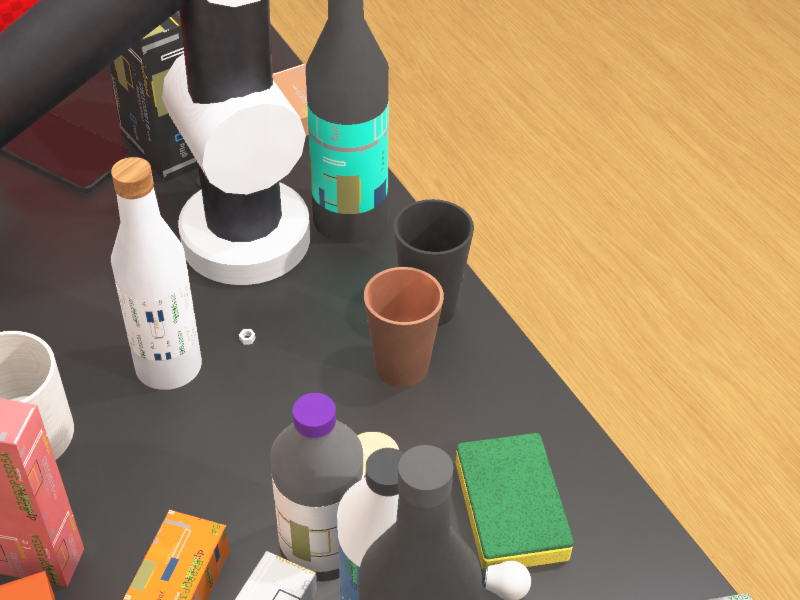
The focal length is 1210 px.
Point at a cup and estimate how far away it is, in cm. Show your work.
Position in the image: (403, 340)
Edges: (404, 267), (404, 386)
Apparent size = 386 - 267 = 119 px
Real size ~ 10.8 cm
Distance = focal length * real size / apparent size = 1210 * 10.8 / 119 = 109.8 cm
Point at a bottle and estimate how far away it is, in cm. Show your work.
Position in the image: (313, 483)
Edges: (273, 487), (349, 487)
Apparent size = 349 - 273 = 76 px
Real size ~ 5.7 cm
Distance = focal length * real size / apparent size = 1210 * 5.7 / 76 = 90.8 cm
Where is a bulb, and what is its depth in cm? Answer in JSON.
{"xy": [507, 580], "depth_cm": 92.2}
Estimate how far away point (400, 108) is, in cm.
286.3
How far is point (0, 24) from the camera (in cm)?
137.3
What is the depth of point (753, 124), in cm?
284.0
